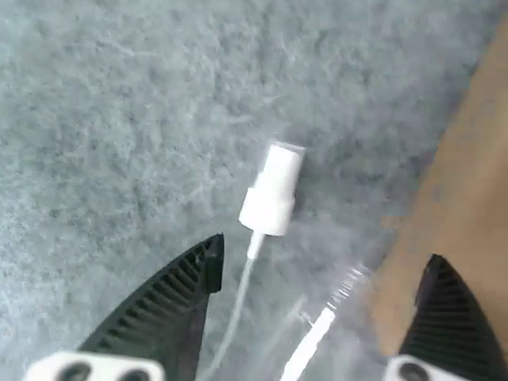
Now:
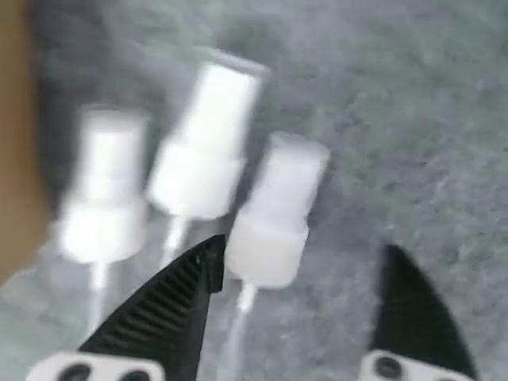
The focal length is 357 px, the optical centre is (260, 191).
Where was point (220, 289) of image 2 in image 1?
on the gripper
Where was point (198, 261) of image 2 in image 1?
on the gripper
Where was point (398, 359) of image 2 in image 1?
on the gripper
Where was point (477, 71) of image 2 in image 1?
out of view
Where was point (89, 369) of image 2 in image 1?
on the gripper
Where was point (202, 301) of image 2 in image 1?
on the gripper
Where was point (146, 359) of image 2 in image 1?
on the gripper
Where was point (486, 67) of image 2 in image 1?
out of view
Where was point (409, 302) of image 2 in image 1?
on the gripper
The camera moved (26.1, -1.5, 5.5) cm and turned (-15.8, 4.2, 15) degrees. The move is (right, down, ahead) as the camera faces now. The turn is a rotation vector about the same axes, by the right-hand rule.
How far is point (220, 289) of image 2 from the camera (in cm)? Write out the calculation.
Match in image 1: it moves with the camera, so can't triangulate
Depth ≈ 13.1 cm
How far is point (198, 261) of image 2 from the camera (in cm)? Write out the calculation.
Match in image 1: it moves with the camera, so can't triangulate
Depth ≈ 11.4 cm
